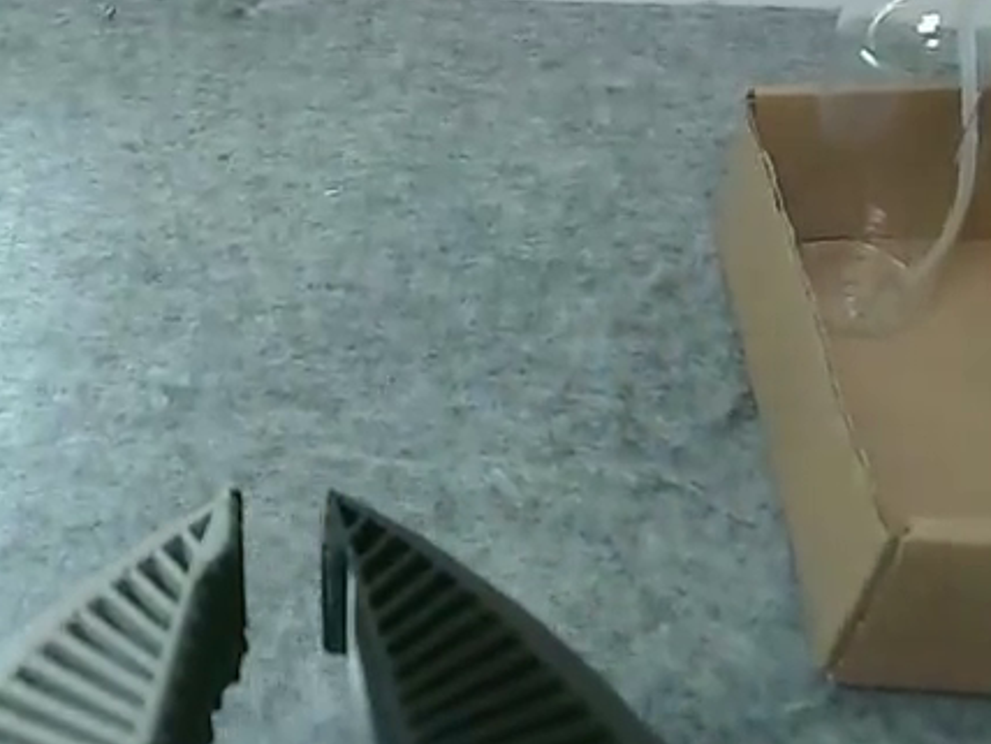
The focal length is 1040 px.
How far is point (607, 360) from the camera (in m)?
0.296
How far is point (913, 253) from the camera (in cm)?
30.2
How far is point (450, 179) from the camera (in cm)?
36.4
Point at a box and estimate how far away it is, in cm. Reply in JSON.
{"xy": [823, 385], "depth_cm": 22.4}
